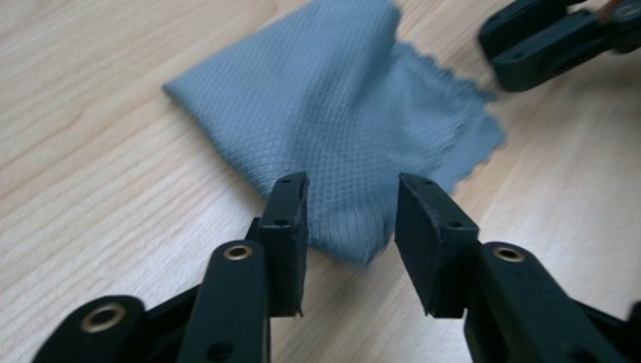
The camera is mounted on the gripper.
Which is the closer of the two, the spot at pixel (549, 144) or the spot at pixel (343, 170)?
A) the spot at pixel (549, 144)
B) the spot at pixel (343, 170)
B)
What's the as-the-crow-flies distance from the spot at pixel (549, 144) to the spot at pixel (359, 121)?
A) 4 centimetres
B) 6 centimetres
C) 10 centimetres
C)
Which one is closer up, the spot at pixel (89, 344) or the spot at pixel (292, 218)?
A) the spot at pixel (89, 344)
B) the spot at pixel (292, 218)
A)
